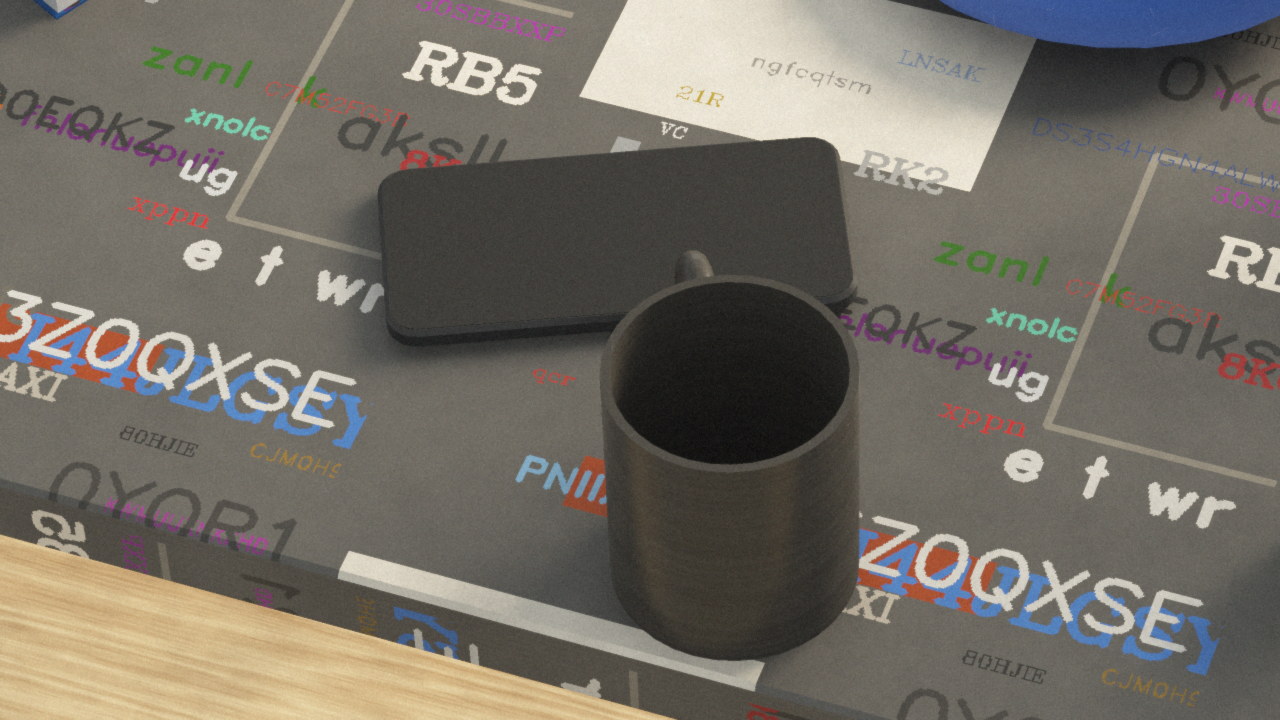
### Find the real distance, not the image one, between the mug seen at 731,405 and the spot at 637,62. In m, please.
~0.19 m.

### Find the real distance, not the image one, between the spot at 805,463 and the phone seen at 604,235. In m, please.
~0.20 m.

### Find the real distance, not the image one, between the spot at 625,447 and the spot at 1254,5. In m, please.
~0.34 m.

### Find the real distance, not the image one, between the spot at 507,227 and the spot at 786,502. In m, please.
~0.21 m.

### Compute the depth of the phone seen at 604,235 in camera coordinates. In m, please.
~1.78 m.

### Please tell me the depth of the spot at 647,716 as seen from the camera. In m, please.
~2.71 m.

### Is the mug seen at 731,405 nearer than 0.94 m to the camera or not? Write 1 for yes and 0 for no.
0

